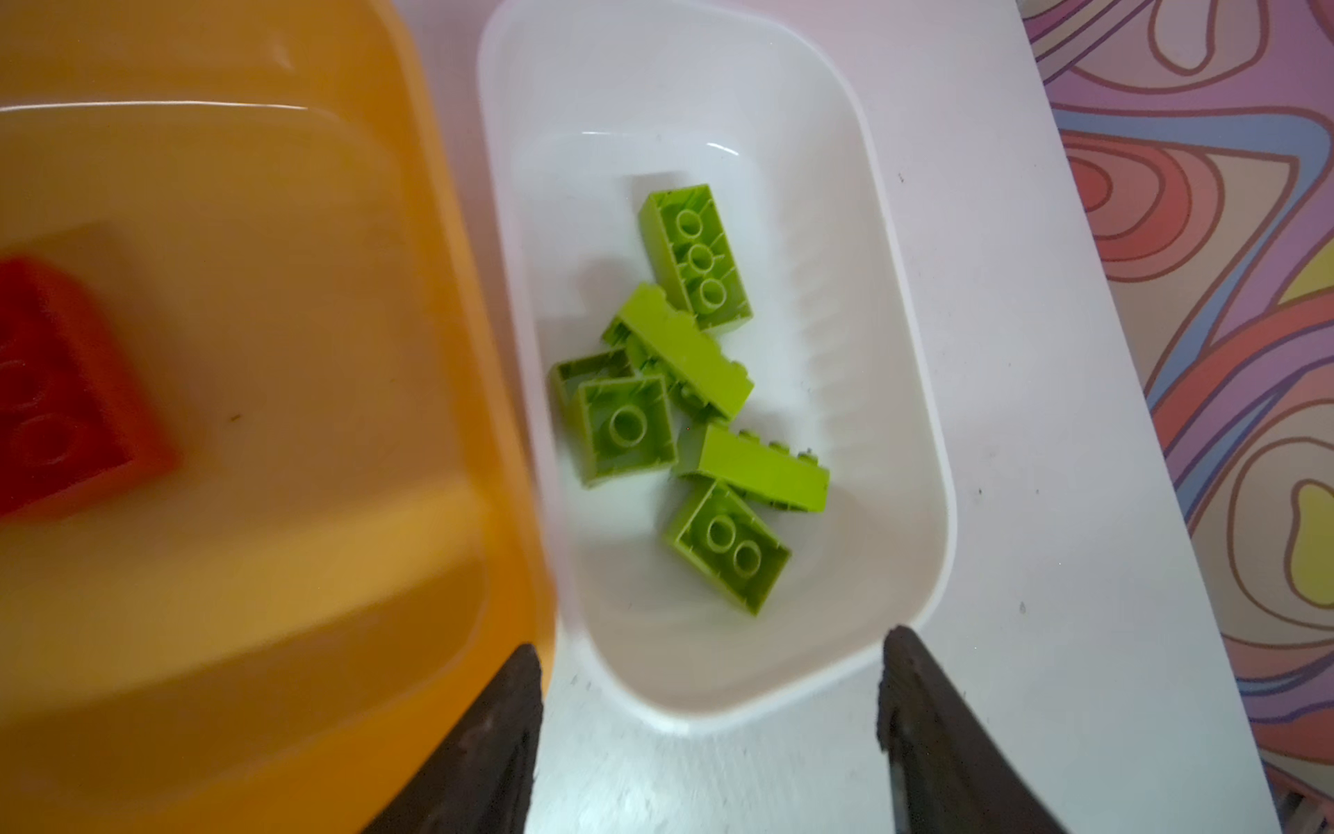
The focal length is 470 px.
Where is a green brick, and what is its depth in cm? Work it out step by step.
Location: (720, 534)
Opposite edges: (685, 504), (774, 582)
Span in the image = √((774 - 685)² + (582 - 504)²) = 118 px
Actual span ≈ 5.2 cm
Depth = focal length × actual span / span in the image = 470 × 5.2 / 118 = 20.7 cm
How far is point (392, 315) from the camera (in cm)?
18.2
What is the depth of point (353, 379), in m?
0.175
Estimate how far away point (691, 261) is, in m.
0.219
